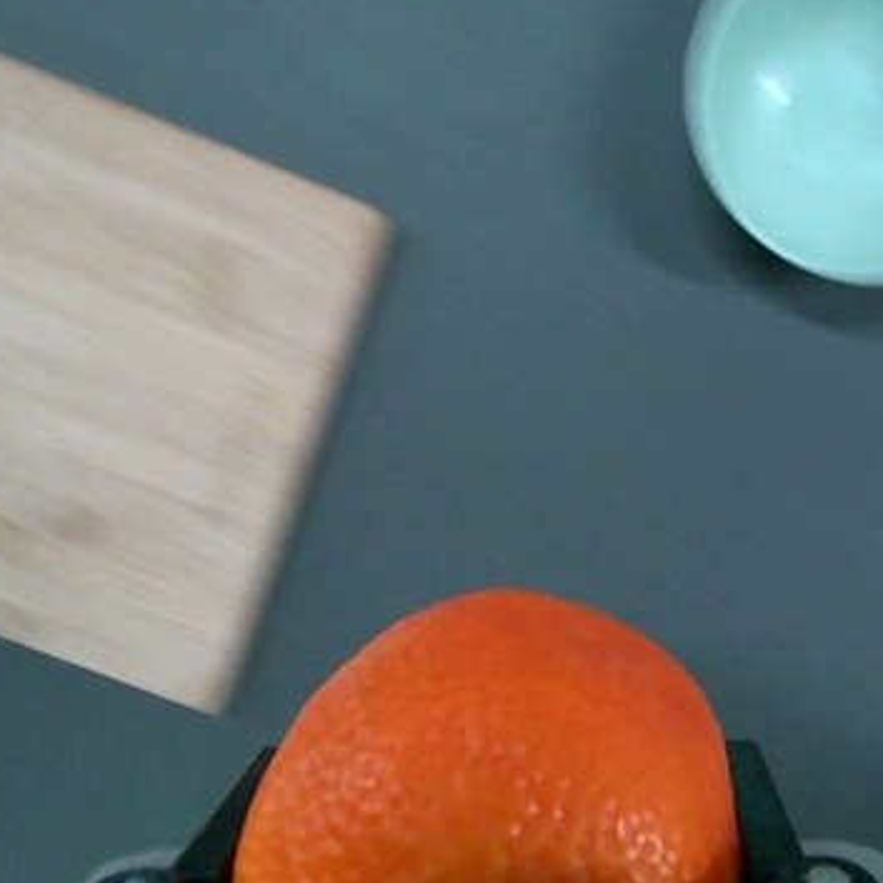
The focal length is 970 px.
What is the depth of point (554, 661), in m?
0.123
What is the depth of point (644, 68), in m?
0.409
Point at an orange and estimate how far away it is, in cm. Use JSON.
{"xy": [491, 814], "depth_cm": 10.9}
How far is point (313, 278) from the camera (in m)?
0.411
